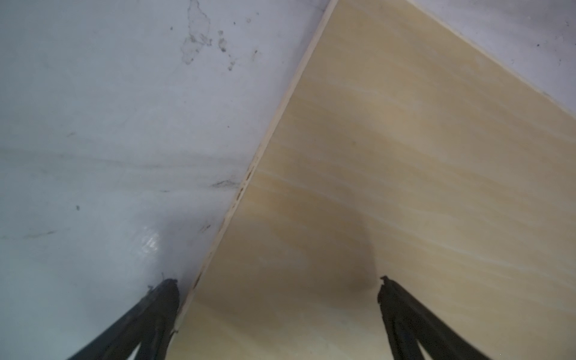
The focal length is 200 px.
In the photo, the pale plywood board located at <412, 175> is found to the right of the gripper.
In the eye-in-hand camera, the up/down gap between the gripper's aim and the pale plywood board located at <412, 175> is 1.4 inches up.
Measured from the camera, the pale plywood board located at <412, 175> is 4.6 inches away.
